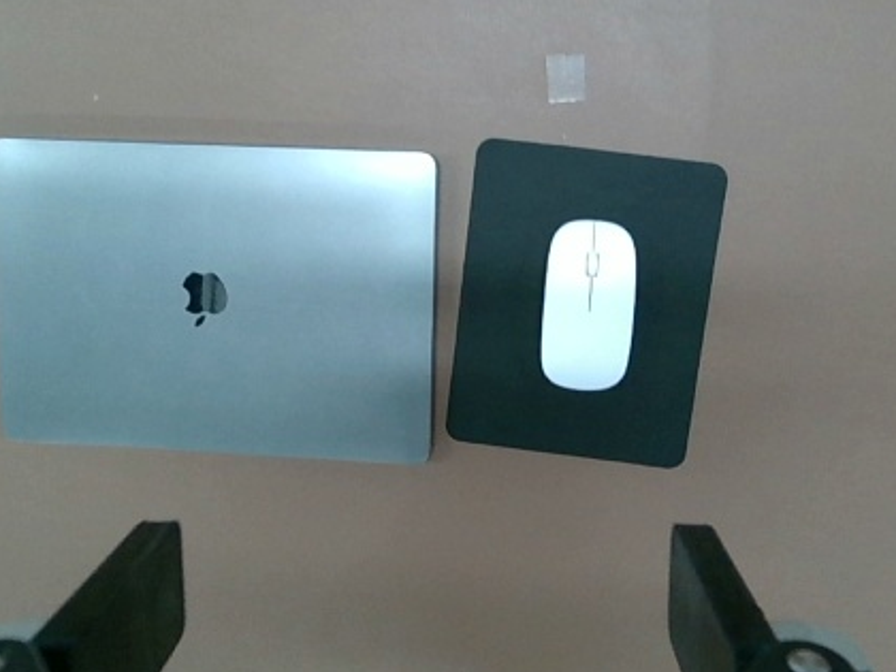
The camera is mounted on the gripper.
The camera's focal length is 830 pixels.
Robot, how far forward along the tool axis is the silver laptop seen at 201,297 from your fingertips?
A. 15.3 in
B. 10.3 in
A. 15.3 in
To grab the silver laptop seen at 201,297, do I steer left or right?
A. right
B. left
B. left
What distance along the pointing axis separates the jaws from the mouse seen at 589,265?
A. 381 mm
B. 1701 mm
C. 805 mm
A. 381 mm
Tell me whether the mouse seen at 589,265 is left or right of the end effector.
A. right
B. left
A. right
